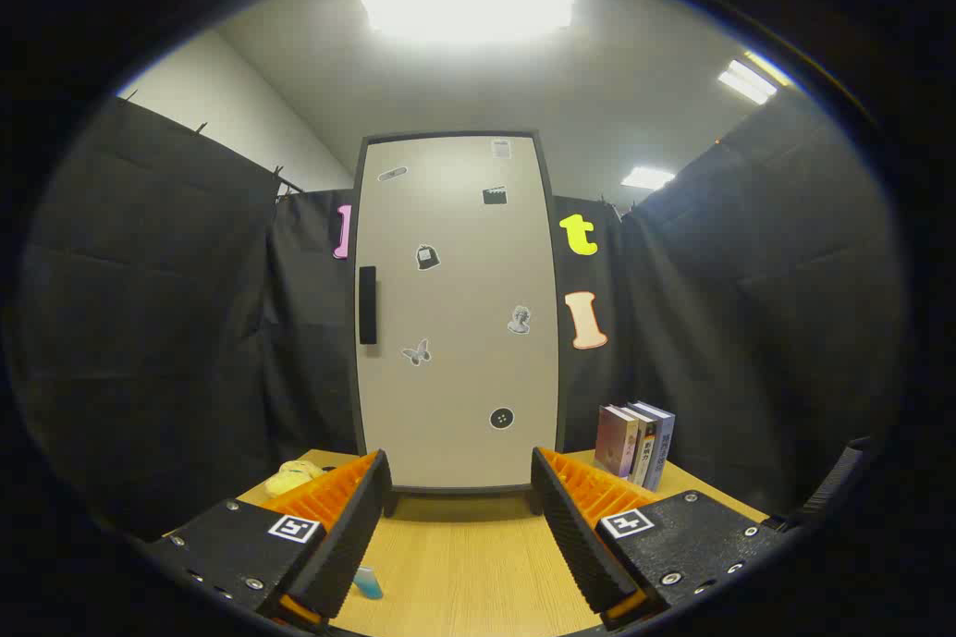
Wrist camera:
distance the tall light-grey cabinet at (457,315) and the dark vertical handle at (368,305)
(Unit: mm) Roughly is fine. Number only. 147
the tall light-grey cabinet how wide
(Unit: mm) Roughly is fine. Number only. 339
